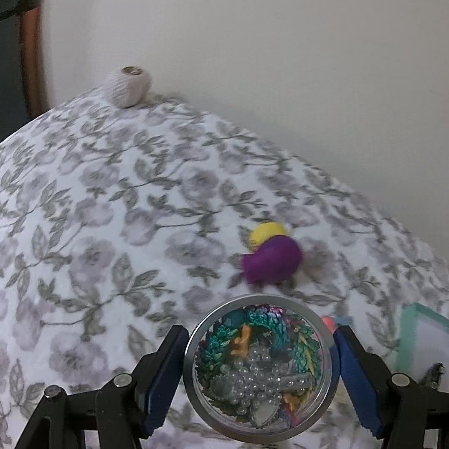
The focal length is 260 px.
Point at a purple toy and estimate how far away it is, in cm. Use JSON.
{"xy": [277, 260], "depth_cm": 27.6}
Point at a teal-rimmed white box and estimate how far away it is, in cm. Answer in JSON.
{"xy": [430, 338], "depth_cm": 32.8}
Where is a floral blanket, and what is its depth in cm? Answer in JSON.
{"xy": [103, 227], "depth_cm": 29.0}
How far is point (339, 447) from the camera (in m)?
0.226
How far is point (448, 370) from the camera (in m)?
0.306
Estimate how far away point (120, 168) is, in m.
0.348
